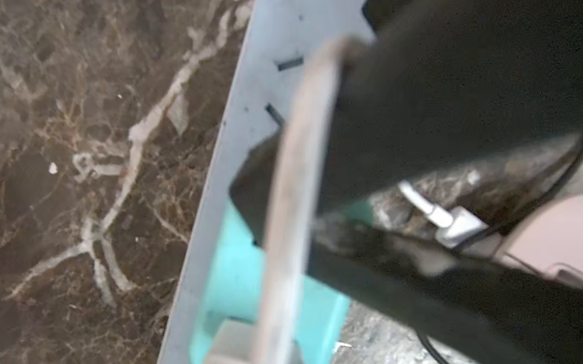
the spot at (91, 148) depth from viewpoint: 135 millimetres.
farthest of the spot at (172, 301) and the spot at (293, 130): The spot at (172, 301).
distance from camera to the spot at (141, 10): 136 millimetres.
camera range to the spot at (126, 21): 136 millimetres.
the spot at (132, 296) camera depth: 134 millimetres.
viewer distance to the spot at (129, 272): 134 millimetres.
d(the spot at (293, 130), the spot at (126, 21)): 123 millimetres.
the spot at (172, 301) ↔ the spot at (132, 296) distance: 17 millimetres.
